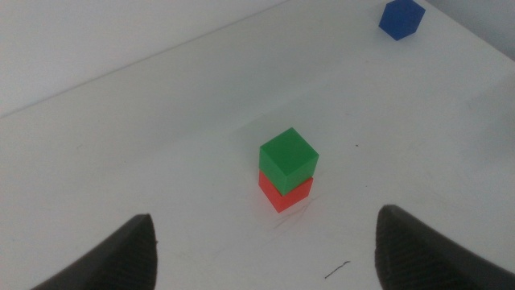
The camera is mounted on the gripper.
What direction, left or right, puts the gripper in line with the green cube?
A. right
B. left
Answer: A
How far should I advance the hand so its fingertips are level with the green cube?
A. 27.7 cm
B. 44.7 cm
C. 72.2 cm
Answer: A
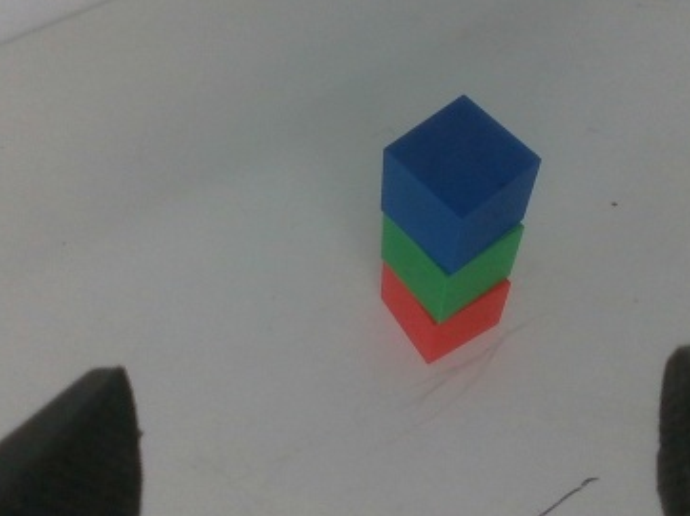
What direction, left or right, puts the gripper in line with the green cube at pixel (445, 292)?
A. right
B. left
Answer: A
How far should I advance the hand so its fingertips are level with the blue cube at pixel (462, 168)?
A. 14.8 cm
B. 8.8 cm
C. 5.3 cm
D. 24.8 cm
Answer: D
